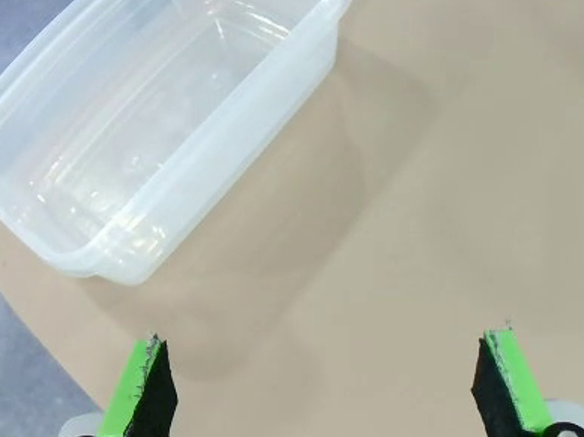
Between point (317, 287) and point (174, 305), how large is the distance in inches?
4.69

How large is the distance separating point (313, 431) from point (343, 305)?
0.331 feet

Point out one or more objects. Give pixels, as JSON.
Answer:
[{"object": "clear plastic bin", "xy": [298, 62]}]

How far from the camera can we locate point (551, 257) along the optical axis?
0.411m

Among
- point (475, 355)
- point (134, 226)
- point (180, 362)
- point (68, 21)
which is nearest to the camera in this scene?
point (134, 226)

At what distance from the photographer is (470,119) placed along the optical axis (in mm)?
472

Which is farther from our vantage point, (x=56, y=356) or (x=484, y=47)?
(x=484, y=47)

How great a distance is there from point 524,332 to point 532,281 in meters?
0.043

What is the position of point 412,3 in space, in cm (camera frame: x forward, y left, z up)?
(53.6, -12.4, 22.8)

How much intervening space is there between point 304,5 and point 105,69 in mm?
205

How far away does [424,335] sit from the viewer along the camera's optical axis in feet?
1.320

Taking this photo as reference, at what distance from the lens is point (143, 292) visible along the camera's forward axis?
0.449 metres

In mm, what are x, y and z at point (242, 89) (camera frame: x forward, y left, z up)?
(376, 35, 91)

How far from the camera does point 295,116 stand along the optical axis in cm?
49.6

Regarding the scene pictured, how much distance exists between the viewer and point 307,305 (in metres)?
0.425

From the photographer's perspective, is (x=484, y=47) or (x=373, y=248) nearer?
(x=373, y=248)

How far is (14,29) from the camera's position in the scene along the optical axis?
195.3cm

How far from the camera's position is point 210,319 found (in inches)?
16.98
